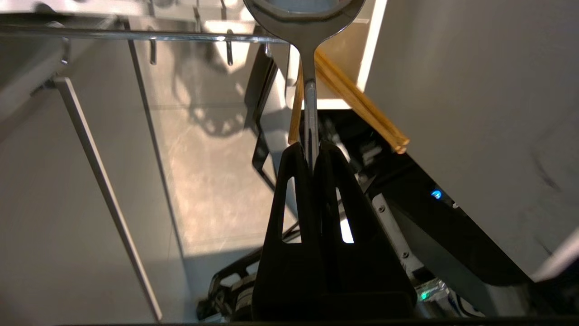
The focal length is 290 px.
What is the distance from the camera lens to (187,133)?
969 millimetres

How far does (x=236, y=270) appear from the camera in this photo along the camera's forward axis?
0.501m

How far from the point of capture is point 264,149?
77.7 cm

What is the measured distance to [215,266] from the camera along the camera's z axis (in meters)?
1.378

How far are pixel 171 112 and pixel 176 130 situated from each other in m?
0.062

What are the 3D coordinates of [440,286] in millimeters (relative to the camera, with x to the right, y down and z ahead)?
(241, 193, 466)

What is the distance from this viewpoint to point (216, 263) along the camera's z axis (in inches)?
53.80

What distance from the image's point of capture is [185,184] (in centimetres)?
107.7

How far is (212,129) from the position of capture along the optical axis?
982 mm

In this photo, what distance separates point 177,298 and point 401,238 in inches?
33.14

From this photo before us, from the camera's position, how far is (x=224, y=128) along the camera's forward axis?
99.2 cm

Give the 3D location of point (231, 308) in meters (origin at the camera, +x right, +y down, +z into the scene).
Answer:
(-0.093, 0.227, 0.467)

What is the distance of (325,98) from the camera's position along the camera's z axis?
0.288 meters

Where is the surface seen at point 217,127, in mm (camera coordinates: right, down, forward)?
(-243, -129, 983)

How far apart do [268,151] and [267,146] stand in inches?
0.66
